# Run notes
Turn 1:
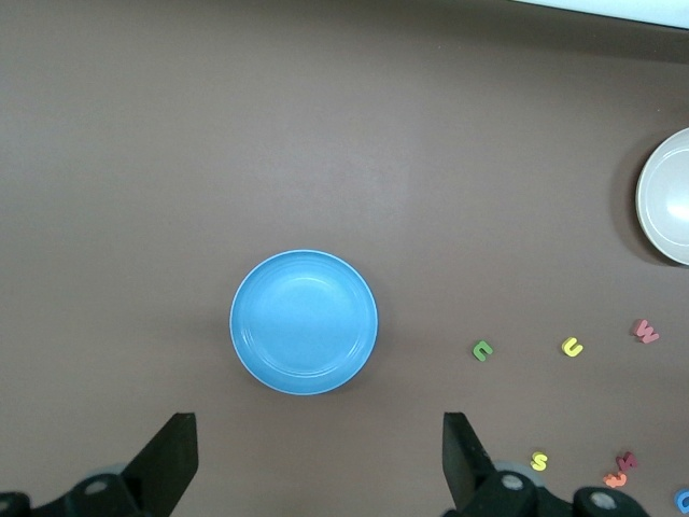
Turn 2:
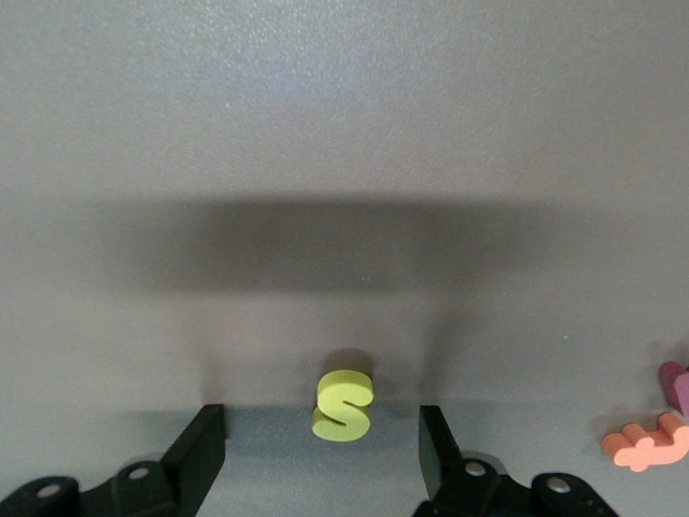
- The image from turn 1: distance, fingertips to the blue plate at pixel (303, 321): 0.419 m.
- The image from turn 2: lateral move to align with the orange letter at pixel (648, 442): Right by 0.124 m.
